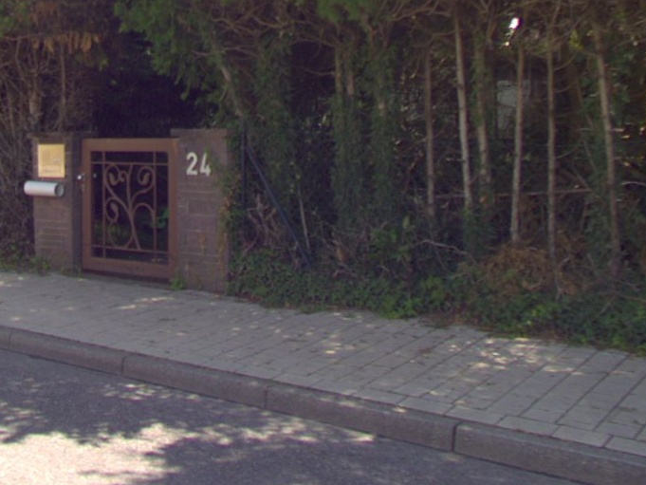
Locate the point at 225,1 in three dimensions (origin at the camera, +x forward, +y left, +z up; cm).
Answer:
(688, 70, 172)

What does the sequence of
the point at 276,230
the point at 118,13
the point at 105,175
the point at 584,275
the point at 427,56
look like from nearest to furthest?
the point at 584,275, the point at 427,56, the point at 276,230, the point at 105,175, the point at 118,13

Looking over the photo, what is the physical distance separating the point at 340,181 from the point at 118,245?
116 inches

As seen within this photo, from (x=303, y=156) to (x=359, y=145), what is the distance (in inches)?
29.8

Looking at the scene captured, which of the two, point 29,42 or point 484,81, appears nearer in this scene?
point 484,81

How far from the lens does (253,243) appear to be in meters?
7.52

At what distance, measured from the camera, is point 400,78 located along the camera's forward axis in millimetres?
7056

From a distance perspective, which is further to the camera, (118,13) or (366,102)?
(118,13)

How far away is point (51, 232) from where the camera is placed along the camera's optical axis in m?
8.46

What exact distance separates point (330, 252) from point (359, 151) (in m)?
0.86

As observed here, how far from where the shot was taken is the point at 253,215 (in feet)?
24.8

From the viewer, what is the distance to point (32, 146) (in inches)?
335

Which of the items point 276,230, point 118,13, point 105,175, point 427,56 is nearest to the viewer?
point 427,56

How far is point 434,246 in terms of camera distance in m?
7.04

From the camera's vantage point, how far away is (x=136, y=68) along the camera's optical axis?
32.4ft

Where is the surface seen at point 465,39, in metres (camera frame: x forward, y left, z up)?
(6.76, -0.96, 1.37)

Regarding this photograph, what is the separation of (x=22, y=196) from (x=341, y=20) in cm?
389

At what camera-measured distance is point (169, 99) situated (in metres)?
12.8

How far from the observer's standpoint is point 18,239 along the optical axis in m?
8.76

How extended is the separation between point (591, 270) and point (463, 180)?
1172 mm

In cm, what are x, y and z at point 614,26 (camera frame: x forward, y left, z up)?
(600, -170, 127)

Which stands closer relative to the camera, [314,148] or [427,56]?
[427,56]

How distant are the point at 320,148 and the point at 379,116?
37.1 inches
